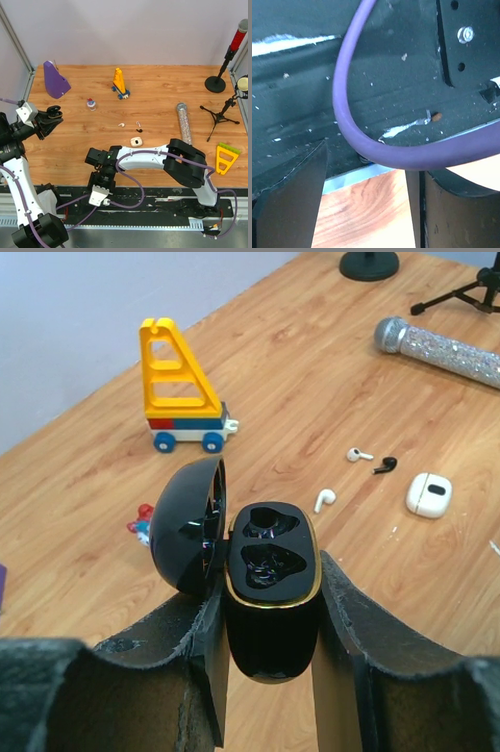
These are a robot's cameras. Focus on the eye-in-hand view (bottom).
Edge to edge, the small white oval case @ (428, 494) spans 43 mm.
